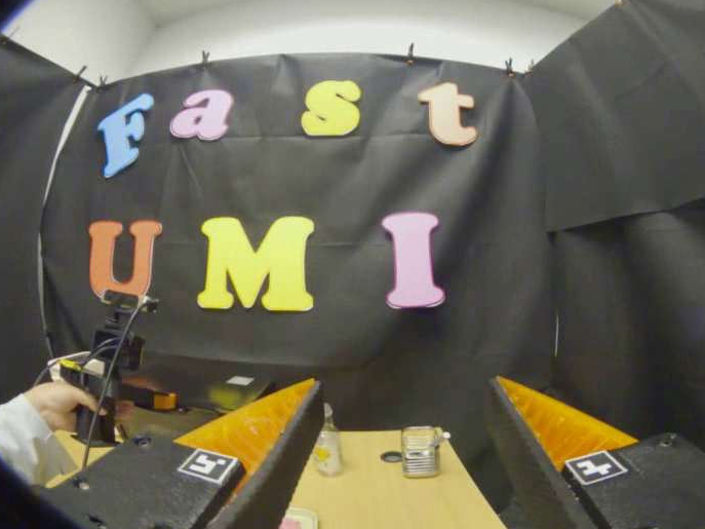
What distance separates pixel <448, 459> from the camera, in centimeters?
around 58.8cm
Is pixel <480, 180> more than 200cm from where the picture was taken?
no
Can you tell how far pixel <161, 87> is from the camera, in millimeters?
around 868mm
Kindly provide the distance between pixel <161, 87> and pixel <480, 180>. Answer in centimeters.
around 116.8cm
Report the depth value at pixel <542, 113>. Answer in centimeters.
around 82.6cm
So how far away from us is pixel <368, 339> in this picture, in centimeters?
around 87.1cm
